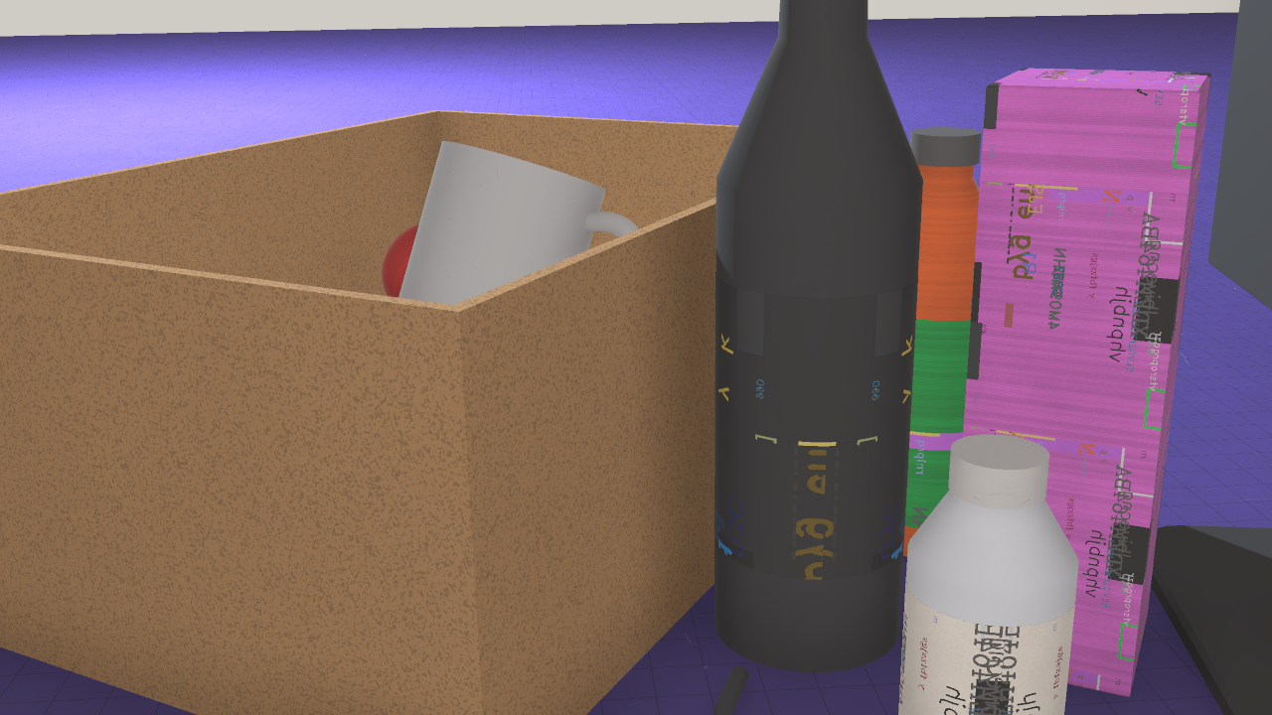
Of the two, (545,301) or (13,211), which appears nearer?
(545,301)

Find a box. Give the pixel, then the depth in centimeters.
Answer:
[1088, 317], 44.5 centimeters

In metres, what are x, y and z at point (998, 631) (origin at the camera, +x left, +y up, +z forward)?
(-0.111, -0.084, 0.394)

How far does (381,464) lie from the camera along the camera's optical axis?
1.305 feet

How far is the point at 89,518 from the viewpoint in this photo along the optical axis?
1.555 ft

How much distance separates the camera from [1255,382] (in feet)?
2.68

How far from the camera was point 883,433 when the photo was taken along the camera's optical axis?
476 millimetres

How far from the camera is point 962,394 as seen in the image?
565 millimetres

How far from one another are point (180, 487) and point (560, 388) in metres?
0.14

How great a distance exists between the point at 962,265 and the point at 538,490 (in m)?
0.23

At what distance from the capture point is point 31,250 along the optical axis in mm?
452

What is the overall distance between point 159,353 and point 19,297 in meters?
0.07

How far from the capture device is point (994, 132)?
1.449 ft

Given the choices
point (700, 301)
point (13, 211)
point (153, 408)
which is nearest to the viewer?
point (153, 408)

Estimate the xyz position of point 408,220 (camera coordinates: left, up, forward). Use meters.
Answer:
(0.145, 0.087, 0.819)

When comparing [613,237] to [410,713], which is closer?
[410,713]

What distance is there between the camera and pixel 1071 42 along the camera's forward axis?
3.63m

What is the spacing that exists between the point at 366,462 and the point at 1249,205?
0.50 metres
